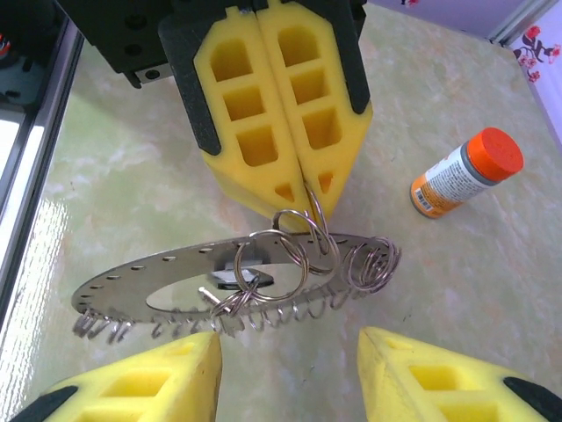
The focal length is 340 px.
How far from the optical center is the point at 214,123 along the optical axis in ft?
0.304

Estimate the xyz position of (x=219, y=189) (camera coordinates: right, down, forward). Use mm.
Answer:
(-62, -21, 328)

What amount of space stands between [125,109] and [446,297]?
0.382 meters

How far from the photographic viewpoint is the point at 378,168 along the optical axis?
16.13 inches

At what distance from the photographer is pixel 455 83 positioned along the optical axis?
54.4cm

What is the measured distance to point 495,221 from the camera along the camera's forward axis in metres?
0.441

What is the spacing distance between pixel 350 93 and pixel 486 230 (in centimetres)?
41.3

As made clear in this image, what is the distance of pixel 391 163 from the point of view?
1.380ft

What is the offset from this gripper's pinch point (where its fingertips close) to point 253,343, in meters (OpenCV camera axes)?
(-0.027, 0.072, 0.189)

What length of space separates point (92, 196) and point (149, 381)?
25.7 cm

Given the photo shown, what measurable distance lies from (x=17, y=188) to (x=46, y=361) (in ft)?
0.451

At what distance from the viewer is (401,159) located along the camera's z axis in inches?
16.88

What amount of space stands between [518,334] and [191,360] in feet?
1.400

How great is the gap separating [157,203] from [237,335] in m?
0.133

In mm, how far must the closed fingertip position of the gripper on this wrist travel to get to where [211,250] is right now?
37

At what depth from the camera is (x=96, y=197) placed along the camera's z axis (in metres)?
0.288

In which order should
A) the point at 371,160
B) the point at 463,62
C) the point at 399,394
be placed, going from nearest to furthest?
the point at 399,394
the point at 371,160
the point at 463,62

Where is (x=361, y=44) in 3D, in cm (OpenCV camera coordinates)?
(11.5, -24.7, 50.2)

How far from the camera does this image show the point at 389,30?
1.782 ft

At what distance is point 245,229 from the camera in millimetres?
321

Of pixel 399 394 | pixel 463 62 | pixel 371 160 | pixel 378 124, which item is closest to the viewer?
pixel 399 394

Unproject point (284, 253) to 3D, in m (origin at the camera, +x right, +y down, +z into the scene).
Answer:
(0.000, 0.014, 0.112)

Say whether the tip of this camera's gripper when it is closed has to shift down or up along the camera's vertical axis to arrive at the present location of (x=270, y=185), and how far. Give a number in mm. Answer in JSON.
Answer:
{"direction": "up", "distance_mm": 44}

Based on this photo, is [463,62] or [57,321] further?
[463,62]

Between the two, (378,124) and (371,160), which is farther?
(378,124)

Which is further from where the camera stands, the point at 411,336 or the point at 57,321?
the point at 411,336

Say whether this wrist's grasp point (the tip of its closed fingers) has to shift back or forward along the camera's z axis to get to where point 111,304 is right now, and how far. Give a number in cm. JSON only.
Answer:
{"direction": "forward", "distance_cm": 4.2}
